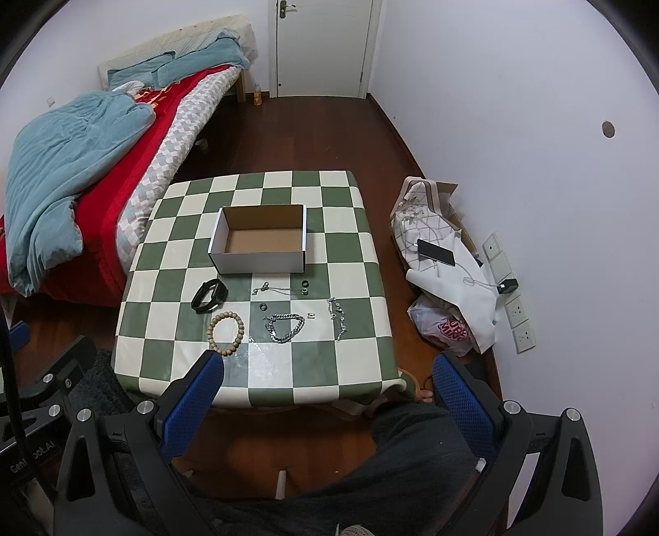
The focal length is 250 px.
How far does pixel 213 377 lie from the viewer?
0.313 feet

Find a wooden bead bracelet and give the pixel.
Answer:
[226,328]

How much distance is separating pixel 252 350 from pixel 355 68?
247.6 centimetres

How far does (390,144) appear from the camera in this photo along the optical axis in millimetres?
1583

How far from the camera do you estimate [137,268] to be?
0.471 meters

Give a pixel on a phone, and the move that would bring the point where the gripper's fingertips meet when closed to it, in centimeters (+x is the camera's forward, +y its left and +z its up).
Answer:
(437, 251), offset (72.6, -39.4, 13.9)

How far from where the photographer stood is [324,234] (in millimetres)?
550

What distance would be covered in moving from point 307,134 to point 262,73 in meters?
0.973

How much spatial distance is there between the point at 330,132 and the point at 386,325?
1.606 m

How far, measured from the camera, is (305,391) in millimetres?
388

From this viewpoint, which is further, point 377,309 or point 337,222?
point 337,222

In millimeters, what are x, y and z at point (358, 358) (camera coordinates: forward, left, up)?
(423, -54, -136)

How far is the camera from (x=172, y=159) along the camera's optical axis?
0.703m

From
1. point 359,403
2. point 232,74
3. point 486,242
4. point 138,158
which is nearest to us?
point 359,403

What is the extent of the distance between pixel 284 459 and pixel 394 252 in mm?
932

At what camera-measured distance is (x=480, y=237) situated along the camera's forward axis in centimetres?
87.8

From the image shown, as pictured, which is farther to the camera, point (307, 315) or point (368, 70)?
point (368, 70)

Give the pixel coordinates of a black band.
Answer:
(209, 296)

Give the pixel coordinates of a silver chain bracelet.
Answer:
[285, 327]

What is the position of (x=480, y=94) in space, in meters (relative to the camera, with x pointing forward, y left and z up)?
(0.675, -0.617, 0.747)

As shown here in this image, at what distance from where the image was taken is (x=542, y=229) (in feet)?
1.833

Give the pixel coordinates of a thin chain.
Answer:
(277, 290)
